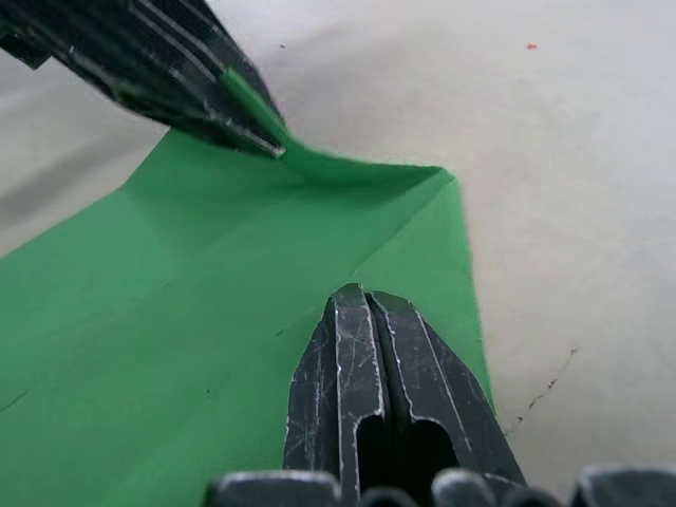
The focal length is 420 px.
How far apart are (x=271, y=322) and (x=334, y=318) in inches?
1.35

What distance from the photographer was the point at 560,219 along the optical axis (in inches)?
4.63

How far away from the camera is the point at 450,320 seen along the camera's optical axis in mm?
100

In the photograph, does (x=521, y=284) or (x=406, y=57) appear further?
(x=406, y=57)

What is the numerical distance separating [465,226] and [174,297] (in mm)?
85

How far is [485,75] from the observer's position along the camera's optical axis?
158mm

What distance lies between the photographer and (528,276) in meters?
0.11

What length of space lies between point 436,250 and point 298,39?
4.75 inches

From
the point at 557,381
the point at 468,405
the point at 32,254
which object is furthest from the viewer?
the point at 32,254

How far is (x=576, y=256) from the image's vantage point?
110mm

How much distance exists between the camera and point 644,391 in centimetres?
9.1

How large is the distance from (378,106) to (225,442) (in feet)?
0.39

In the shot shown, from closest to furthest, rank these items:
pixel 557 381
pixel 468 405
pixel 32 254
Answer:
pixel 468 405 → pixel 557 381 → pixel 32 254

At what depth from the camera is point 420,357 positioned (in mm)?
69

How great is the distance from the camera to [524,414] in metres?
0.09

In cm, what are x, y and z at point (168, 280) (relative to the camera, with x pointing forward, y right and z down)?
(12.0, -4.9, 0.9)

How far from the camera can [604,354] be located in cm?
9.6

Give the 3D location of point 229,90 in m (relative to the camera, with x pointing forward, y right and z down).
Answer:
(0.109, -0.029, -0.043)

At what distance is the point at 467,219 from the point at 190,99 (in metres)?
0.08

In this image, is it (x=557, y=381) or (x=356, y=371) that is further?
(x=557, y=381)

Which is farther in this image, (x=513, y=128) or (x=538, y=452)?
(x=513, y=128)

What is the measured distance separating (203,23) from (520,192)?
0.328ft

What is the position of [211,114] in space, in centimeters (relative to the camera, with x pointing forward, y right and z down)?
(10.6, -3.3, -3.5)
